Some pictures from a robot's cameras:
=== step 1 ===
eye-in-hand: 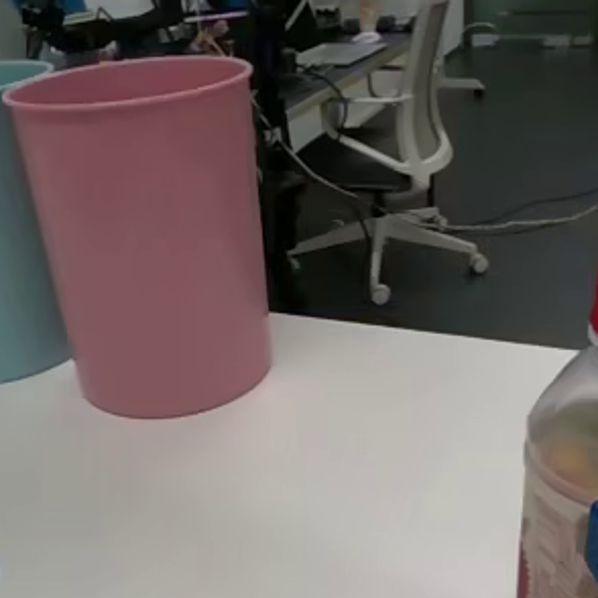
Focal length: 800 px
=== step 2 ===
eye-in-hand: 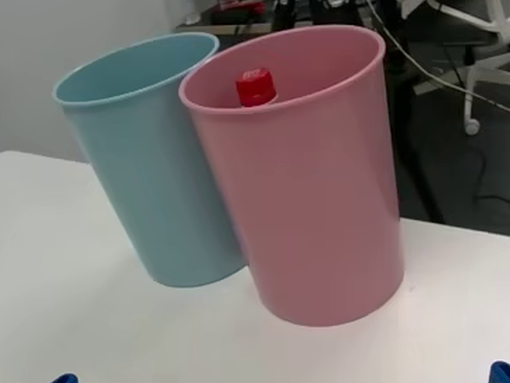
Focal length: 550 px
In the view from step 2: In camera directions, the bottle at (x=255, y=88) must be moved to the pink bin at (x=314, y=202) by 1.8 inches right, 3.7 inches down and 1.0 inches back.
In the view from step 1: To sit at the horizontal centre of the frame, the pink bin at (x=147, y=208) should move right.
